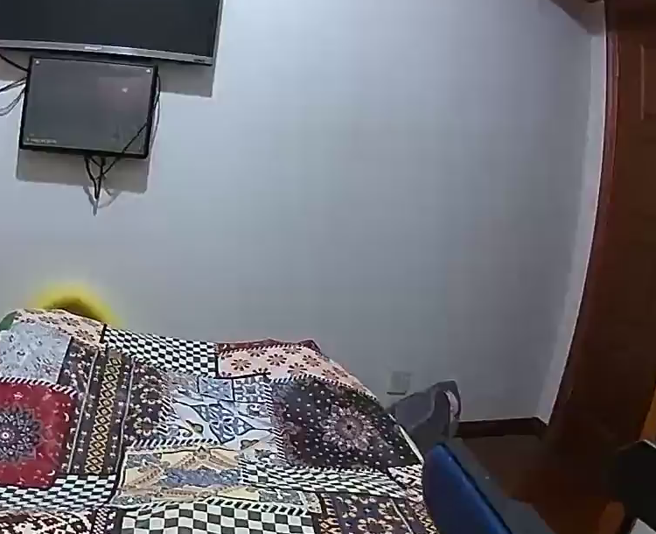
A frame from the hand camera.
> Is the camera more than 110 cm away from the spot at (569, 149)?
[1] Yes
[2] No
[1]
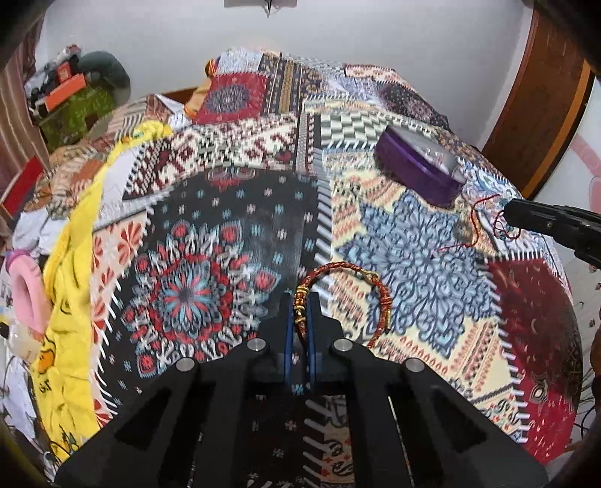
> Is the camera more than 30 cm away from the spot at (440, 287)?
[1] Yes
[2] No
[2]
